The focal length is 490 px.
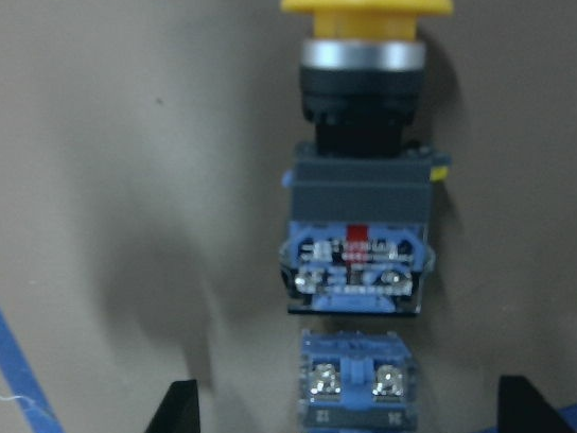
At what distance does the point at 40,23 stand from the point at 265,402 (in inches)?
5.09

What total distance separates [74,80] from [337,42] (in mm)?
76

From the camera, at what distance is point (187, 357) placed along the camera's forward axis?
0.515ft

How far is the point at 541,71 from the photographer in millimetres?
128

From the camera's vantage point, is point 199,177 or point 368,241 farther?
point 199,177

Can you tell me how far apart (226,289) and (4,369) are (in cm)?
7.9

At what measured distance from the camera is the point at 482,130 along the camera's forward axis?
0.133 meters

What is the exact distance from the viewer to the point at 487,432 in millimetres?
158

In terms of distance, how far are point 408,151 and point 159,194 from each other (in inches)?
2.82

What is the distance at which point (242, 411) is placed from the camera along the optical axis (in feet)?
0.527

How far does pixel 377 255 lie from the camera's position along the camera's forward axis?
0.115 meters

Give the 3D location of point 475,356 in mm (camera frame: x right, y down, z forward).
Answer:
(58, 43, 151)

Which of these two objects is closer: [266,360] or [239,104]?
[239,104]

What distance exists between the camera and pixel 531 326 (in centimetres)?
14.7

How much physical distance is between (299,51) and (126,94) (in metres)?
0.049

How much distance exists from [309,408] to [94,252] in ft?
0.255

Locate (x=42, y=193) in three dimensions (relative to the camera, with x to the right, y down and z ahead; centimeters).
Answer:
(-7.2, -0.7, 14.6)

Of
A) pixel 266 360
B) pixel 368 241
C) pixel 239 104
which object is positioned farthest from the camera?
pixel 266 360

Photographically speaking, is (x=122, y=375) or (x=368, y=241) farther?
(x=122, y=375)

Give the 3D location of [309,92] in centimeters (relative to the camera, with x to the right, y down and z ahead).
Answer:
(0.5, -2.8, 11.1)

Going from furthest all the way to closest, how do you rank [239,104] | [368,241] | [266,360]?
[266,360] → [239,104] → [368,241]

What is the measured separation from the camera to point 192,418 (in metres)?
0.140

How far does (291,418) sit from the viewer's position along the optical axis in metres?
0.161
